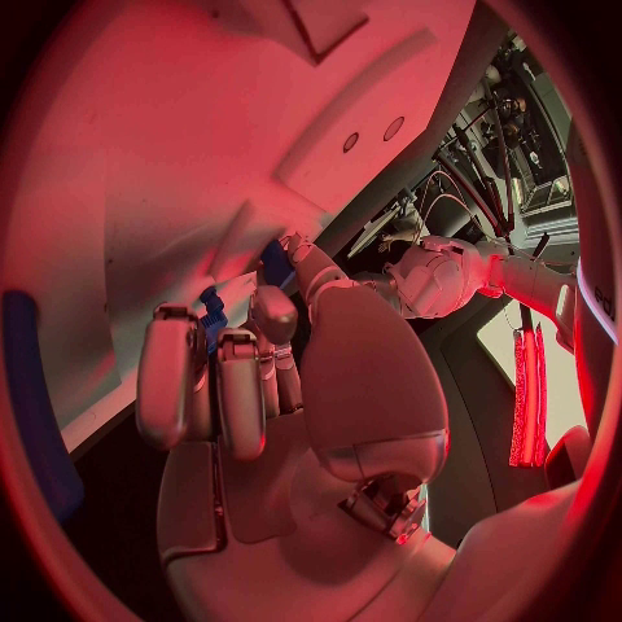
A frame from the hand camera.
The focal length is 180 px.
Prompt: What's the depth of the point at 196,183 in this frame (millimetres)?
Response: Around 52mm.

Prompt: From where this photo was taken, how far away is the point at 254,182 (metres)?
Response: The depth is 0.076m.

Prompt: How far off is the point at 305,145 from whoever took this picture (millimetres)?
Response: I'd say 73mm.

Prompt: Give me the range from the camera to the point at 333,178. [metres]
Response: I'd say 0.113m.

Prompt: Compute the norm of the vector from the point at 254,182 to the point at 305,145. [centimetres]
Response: Approximately 2.9cm.

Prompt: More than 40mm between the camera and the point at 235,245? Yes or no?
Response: yes

